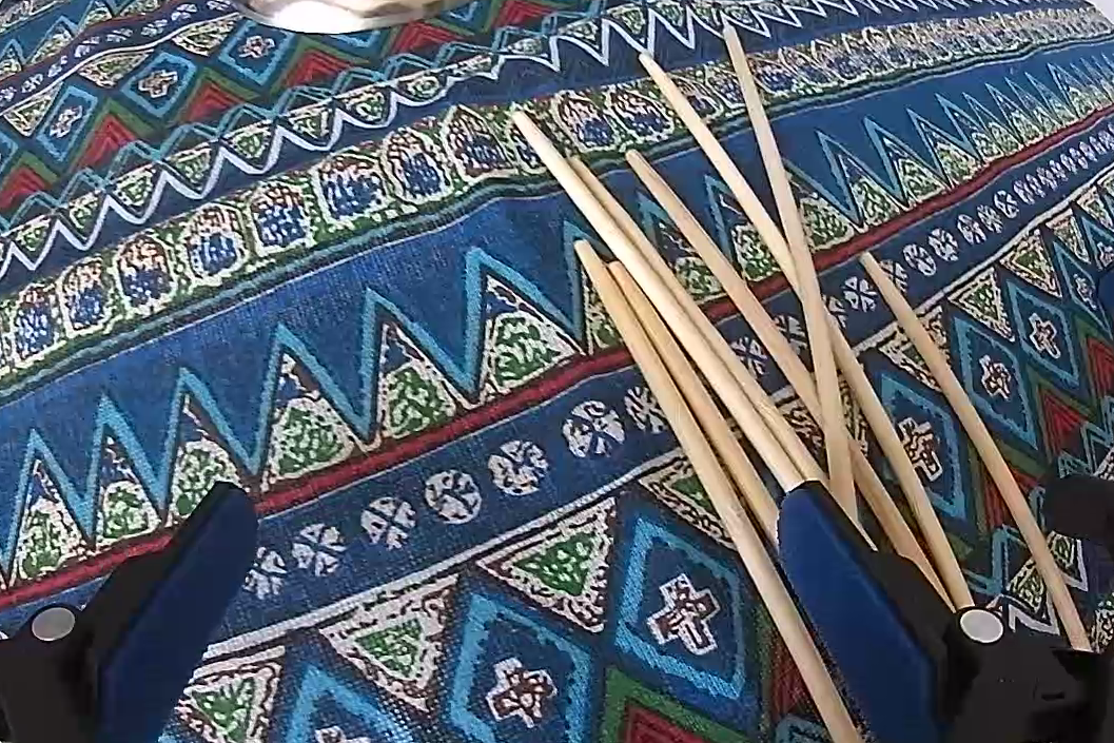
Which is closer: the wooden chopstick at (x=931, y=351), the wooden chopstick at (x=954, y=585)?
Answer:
The wooden chopstick at (x=954, y=585), it seems.
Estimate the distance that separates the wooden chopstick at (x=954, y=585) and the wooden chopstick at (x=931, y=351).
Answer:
It's about 6.3 centimeters.
